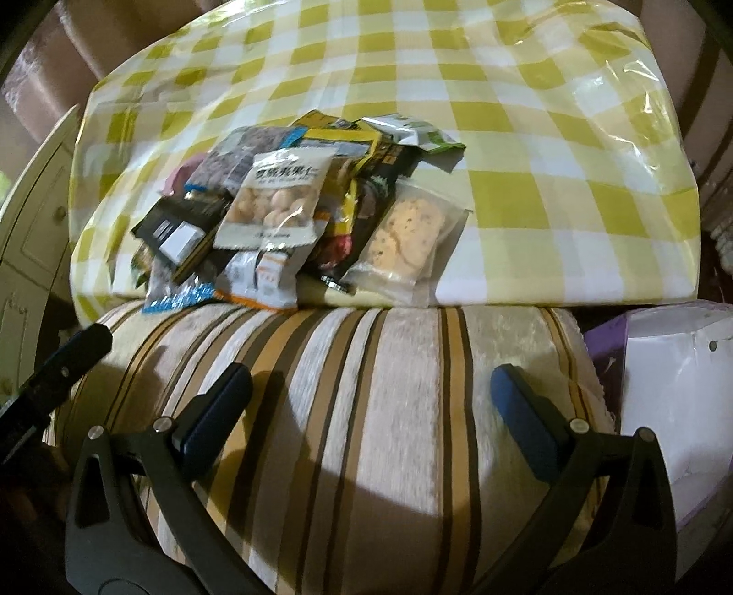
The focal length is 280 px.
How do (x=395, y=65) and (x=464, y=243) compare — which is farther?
(x=395, y=65)

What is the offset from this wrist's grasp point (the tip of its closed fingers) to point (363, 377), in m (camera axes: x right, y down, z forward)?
(-0.004, 0.001, -0.015)

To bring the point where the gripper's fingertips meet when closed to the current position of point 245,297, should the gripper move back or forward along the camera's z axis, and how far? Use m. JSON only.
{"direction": "forward", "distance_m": 0.033}

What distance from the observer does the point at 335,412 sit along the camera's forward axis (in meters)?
0.102

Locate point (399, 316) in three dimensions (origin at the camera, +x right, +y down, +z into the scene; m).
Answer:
(0.016, 0.016, 0.153)

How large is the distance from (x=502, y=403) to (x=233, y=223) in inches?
6.56

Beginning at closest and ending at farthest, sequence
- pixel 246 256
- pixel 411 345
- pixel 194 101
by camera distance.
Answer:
pixel 411 345
pixel 246 256
pixel 194 101

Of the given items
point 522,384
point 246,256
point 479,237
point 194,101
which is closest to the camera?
point 522,384

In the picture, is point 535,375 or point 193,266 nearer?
point 535,375

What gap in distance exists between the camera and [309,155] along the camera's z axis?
0.556ft

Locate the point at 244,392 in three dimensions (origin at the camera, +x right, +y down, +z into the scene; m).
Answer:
(-0.048, 0.041, 0.096)

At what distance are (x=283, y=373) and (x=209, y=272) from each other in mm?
94

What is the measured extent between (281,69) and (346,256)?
382 millimetres

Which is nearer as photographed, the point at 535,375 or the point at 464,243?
the point at 535,375

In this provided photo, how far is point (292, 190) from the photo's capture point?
6.27 inches

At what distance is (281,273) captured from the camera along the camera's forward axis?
0.154 meters

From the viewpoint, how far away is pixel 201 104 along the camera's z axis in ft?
1.114

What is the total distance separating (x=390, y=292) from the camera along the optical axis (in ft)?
0.548

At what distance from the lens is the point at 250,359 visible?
123 millimetres

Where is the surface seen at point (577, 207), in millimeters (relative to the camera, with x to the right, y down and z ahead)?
(161, -62, 171)

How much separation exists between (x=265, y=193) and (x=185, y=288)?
0.091 meters

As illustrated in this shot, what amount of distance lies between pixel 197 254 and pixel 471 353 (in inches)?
6.30

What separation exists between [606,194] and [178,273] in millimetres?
328

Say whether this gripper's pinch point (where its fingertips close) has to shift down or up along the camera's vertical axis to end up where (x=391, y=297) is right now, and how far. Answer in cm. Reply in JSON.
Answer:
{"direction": "up", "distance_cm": 3.0}

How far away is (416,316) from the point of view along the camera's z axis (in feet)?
0.495

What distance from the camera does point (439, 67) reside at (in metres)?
0.274

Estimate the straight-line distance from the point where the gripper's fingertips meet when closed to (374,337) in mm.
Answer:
14
